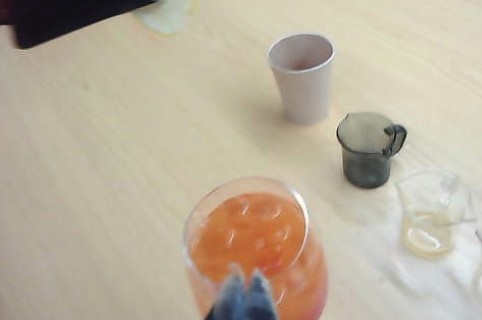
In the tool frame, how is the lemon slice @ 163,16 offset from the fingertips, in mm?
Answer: 76 mm left / 25 mm down / 216 mm forward
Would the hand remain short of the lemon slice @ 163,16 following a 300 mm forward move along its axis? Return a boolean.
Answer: false
